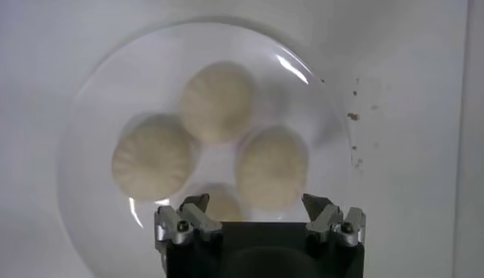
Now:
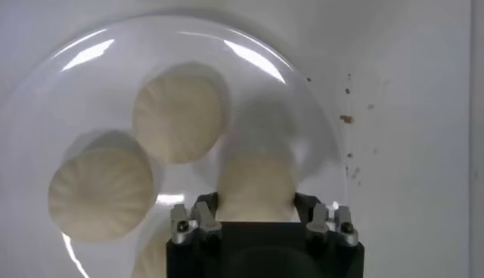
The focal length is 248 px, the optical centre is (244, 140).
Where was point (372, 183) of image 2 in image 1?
[372, 173]
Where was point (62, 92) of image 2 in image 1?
[121, 80]
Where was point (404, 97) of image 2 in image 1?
[404, 100]
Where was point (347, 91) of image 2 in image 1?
[355, 92]
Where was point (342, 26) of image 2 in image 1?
[354, 36]
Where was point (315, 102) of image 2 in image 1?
[327, 100]
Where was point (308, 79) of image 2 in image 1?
[322, 80]
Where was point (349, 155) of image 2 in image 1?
[354, 147]
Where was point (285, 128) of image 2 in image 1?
[300, 120]
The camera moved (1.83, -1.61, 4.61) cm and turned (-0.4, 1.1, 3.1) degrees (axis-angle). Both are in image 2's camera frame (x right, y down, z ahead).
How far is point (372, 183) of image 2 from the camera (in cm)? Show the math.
Match in image 1: (372, 173)
Lens distortion: small
Corrected for the turn = (372, 173) rotated by (0.4, -1.1, -3.1) degrees = (367, 164)
Parallax in y = 164 − 183 = -19 px
Pixels from centre = 164 − 140 = 24 px
Depth = (focal length × move down − pixels from centre × move ahead) / parallax = (248 × (-1.61) − 24 × 4.61) / (-19) = (-399.28 − 110.64) / (-19) = -509.92 / (-19) = 26.8 cm
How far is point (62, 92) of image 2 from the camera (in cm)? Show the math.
Match in image 1: (121, 80)
Lens distortion: small
Corrected for the turn = (121, 80) rotated by (0.4, -1.1, -3.1) degrees = (112, 85)
Parallax in x = 112 − 62 = 50 px
Pixels from centre = 112 − 244 = -132 px
Depth = (focal length × move right − pixels from centre × move ahead) / parallax = (248 × 1.83 − (-132) × 4.61) / 50 = (453.84 − (-608.52)) / 50 = 1062.36 / 50 = 21.2 cm
